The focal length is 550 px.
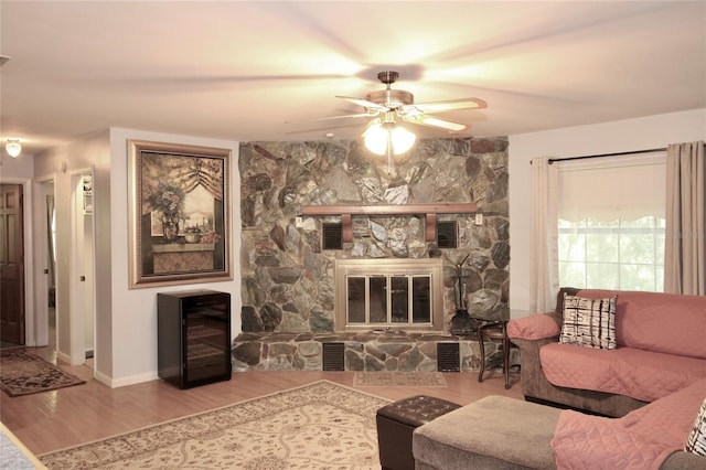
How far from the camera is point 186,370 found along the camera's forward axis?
16.3ft

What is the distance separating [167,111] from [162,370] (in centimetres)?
246

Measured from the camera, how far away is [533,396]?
4422mm

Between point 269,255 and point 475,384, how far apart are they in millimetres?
2535

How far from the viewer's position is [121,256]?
200 inches

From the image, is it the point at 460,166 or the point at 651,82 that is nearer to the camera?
the point at 651,82

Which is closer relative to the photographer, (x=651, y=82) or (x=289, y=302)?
(x=651, y=82)

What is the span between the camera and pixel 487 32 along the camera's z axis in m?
2.67

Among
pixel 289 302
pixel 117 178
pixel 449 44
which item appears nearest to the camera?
pixel 449 44

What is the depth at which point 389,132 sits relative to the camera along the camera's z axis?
324 cm

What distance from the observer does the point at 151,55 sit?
2.94 meters

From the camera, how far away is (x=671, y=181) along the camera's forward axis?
4.55 m

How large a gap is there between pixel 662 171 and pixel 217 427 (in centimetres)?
422

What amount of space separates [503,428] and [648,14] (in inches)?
79.7

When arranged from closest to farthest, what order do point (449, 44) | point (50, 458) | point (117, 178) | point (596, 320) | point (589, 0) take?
point (589, 0) → point (449, 44) → point (50, 458) → point (596, 320) → point (117, 178)

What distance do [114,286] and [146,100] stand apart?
193 centimetres

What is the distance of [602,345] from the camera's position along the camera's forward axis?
419 cm

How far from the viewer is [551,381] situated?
4199 mm

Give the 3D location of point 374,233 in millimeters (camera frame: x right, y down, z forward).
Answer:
(233, -18, 5906)

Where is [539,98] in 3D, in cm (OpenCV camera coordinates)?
(139, -101, 407)

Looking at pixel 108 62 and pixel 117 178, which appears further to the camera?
pixel 117 178

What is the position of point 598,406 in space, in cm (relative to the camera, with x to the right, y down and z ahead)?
(179, 125, 399)

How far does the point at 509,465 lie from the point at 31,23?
2.87 m
